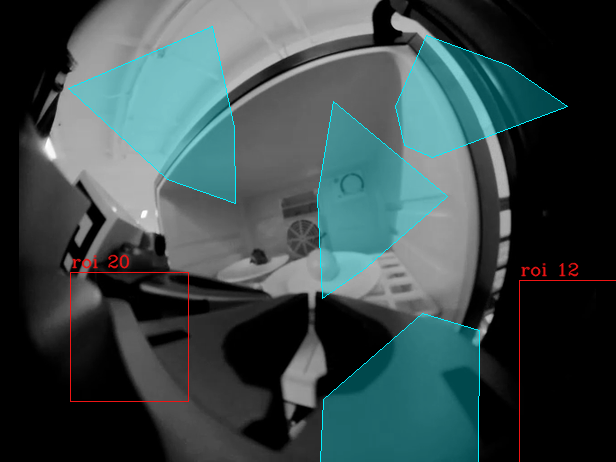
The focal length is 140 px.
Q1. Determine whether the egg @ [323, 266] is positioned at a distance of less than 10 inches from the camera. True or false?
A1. true

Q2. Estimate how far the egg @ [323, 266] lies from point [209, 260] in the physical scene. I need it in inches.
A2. about 9.7 inches

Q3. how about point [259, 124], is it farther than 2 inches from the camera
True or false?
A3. true

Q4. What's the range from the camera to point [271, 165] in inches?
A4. about 7.8 inches

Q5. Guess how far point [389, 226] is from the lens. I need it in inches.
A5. about 8.6 inches

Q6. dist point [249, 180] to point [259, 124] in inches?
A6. about 5.6 inches

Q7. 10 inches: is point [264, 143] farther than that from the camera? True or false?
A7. false

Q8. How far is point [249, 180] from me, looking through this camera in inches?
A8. about 9.2 inches

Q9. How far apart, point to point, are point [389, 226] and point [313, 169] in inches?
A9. about 6.7 inches

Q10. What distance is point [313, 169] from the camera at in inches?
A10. about 9.3 inches

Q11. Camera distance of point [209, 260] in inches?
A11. about 9.7 inches

